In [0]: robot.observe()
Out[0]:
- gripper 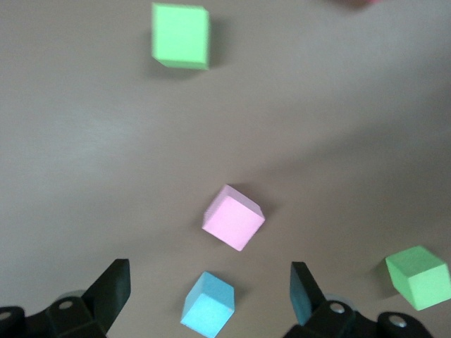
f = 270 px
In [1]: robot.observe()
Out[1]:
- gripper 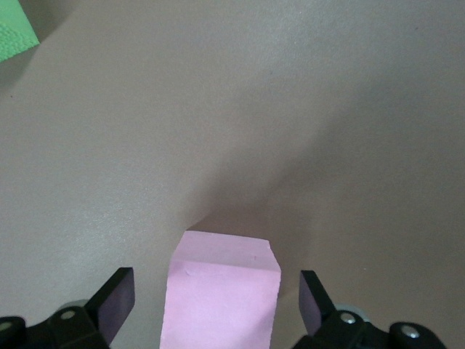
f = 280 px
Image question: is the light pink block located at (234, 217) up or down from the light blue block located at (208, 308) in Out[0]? Up.
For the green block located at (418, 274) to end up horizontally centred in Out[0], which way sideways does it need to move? Left.
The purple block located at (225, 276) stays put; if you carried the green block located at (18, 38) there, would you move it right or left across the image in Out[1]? Right.
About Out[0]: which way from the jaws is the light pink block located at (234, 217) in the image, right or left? Right.
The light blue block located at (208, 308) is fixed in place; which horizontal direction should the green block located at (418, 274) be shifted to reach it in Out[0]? Left.
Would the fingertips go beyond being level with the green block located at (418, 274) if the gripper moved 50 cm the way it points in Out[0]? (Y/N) Y.
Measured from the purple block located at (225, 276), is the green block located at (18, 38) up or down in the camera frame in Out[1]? Up.
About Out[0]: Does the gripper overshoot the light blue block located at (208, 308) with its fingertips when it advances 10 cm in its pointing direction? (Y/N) N.
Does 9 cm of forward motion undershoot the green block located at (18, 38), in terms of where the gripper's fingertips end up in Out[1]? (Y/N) N.
